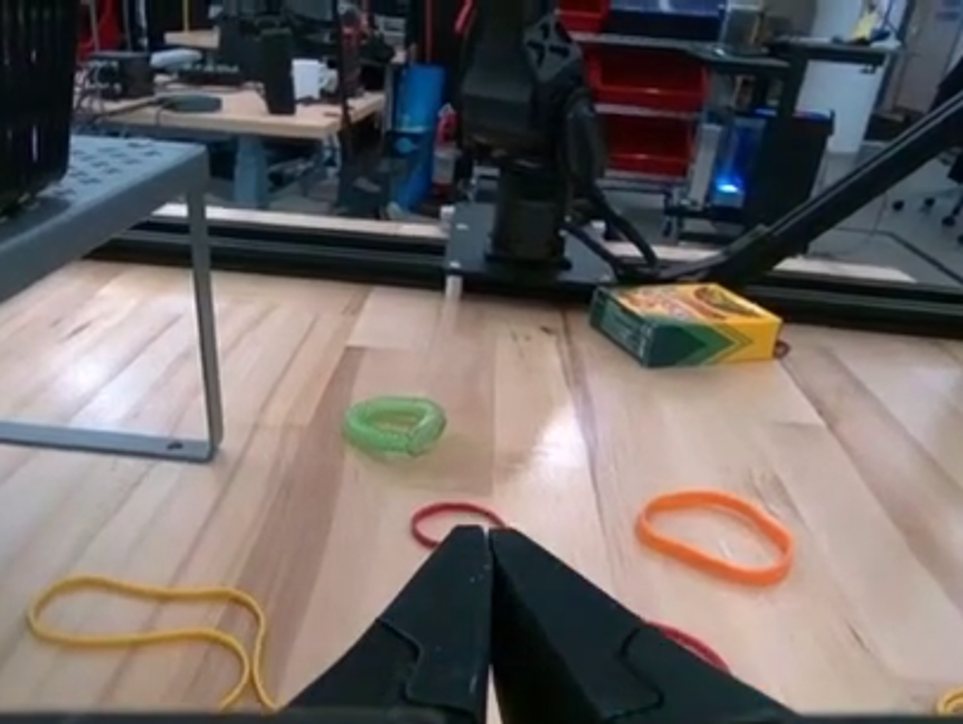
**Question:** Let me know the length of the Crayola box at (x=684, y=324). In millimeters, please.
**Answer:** around 112 millimeters

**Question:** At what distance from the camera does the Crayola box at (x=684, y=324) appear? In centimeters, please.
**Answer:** around 47.3 centimeters

